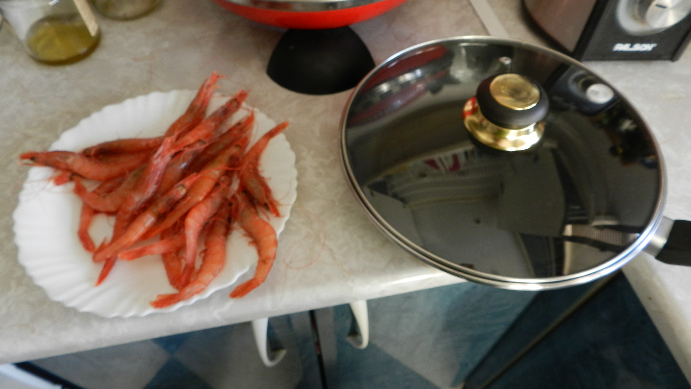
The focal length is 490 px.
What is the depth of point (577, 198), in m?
0.38
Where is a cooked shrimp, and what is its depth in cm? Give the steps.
Location: (87, 164)
Opposite edges: (19, 156), (142, 162)
Size in the image = √((142 − 19)² + (162 − 156)²) = 123 px
Physical size ≈ 11.2 cm
Depth = focal length × physical size ÷ size in the image = 490 × 11.2 ÷ 123 = 44.6 cm
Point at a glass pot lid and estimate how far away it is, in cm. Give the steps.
Location: (501, 189)
Opposite edges: (344, 117), (659, 217)
Size in the image = √((659 − 344)² + (217 − 117)²) = 330 px
Physical size ≈ 26.0 cm
Depth = focal length × physical size ÷ size in the image = 490 × 26.0 ÷ 330 = 38.6 cm
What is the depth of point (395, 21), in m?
0.60
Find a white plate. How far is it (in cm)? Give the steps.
Location: (143, 273)
Opposite edges: (23, 265), (286, 141)
Size in the image = √((286 − 23)² + (265 − 141)²) = 291 px
Physical size ≈ 24.5 cm
Depth = focal length × physical size ÷ size in the image = 490 × 24.5 ÷ 291 = 41.3 cm
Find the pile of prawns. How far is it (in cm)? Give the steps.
Location: (176, 194)
Opposite edges: (21, 157), (276, 201)
Size in the image = √((276 − 21)² + (201 − 157)²) = 259 px
Physical size ≈ 23.3 cm
Depth = focal length × physical size ÷ size in the image = 490 × 23.3 ÷ 259 = 44.1 cm
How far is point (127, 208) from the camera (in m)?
0.43
